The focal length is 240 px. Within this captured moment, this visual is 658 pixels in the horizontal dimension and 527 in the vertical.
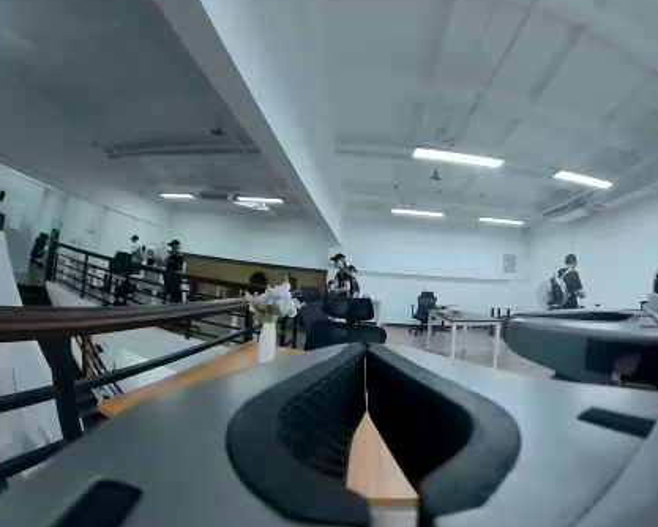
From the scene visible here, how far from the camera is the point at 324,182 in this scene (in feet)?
11.46

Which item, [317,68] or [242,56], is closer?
[242,56]

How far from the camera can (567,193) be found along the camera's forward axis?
3605mm

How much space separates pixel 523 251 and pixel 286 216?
20.895 feet

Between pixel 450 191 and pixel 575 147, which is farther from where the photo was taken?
pixel 450 191

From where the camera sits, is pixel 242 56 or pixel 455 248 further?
pixel 455 248

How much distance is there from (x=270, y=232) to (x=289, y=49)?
15.794ft

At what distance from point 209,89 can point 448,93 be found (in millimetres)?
3203

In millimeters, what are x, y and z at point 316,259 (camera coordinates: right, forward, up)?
(-317, 5969, 93)

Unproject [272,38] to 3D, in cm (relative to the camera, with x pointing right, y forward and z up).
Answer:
(-43.0, 115.8, 144.2)

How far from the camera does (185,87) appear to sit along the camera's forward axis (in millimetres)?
2538

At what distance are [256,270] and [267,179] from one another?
2.34 m

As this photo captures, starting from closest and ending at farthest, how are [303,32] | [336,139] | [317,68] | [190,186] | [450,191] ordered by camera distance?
[303,32] → [317,68] → [336,139] → [450,191] → [190,186]

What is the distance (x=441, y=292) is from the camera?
5.64 meters

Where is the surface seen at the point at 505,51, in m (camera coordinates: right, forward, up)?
(1.844, 1.510, 2.248)

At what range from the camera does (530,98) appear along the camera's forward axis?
79.11 inches

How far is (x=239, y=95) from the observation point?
1.15m

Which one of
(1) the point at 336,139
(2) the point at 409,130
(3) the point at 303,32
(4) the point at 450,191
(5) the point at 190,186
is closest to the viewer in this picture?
(3) the point at 303,32

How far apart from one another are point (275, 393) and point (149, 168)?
22.952 feet

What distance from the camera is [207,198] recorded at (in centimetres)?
573.8

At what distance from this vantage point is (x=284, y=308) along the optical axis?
101.8 cm

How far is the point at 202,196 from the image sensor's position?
5.72 metres

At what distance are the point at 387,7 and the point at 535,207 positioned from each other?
5915 mm
